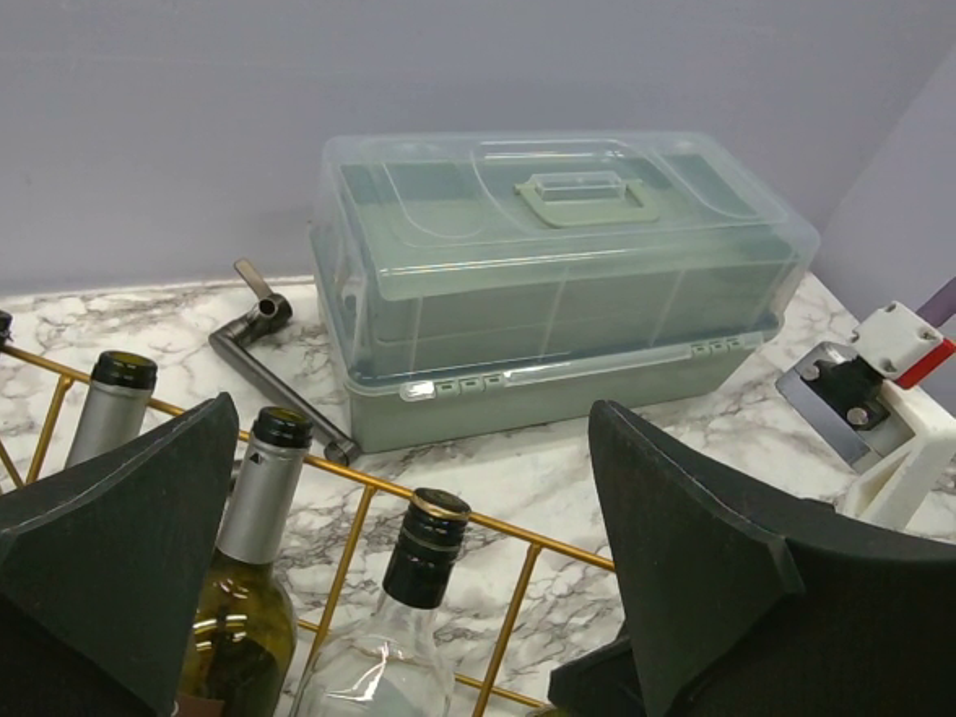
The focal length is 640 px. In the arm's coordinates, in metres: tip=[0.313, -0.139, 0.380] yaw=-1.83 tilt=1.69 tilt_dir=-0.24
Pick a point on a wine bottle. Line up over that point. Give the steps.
Wine bottle: at (379, 667)
Spot straight below the gripper: (357, 686)
Error right in the image ≈ 0.009 m
Error up in the image ≈ 0.008 m
Image right, in the arm's axes = (cos(yaw), sin(yaw)) = (cos(-1.83), sin(-1.83)) = (-0.256, -0.967)
Image up, in the arm's axes = (-sin(yaw), cos(yaw)) = (0.967, -0.256)
Move = error right × image right + error up × image up = 0.009 × (-0.256, -0.967) + 0.008 × (0.967, -0.256) = (0.005, -0.011) m
Goal = tip + move = (0.313, -0.139) + (0.005, -0.011) = (0.318, -0.150) m
Distance to move = √(0.005² + (-0.011)²) = 0.012 m
Lined up already (within 0.02 m)? 0.012 < 0.02, so yes
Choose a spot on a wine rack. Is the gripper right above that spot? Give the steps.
Wine rack: at (480, 521)
Spot straight below the gripper: (357, 686)
Error right in the image ≈ 0.051 m
Error up in the image ≈ 0.067 m
Image right, in the arm's axes = (cos(yaw), sin(yaw)) = (cos(-1.83), sin(-1.83)) = (-0.256, -0.967)
Image up, in the arm's axes = (-sin(yaw), cos(yaw)) = (0.967, -0.256)
Move = error right × image right + error up × image up = 0.051 × (-0.256, -0.967) + 0.067 × (0.967, -0.256) = (0.052, -0.066) m
Goal = tip + move = (0.313, -0.139) + (0.052, -0.066) = (0.365, -0.205) m
Distance to move = √(0.052² + (-0.066)²) = 0.084 m
Lined up (within 0.02 m)? 0.084 ≥ 0.02, so no
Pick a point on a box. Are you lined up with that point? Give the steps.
Box: at (512, 278)
Spot straight below the gripper: (357, 686)
Error right in the image ≈ 0.084 m
Error up in the image ≈ 0.264 m
Image right, in the arm's axes = (cos(yaw), sin(yaw)) = (cos(-1.83), sin(-1.83)) = (-0.256, -0.967)
Image up, in the arm's axes = (-sin(yaw), cos(yaw)) = (0.967, -0.256)
Move = error right × image right + error up × image up = 0.084 × (-0.256, -0.967) + 0.264 × (0.967, -0.256) = (0.234, -0.149) m
Goal = tip + move = (0.313, -0.139) + (0.234, -0.149) = (0.547, -0.288) m
Distance to move = √(0.234² + (-0.149)²) = 0.277 m
Lined up (within 0.02 m)? 0.277 ≥ 0.02, so no
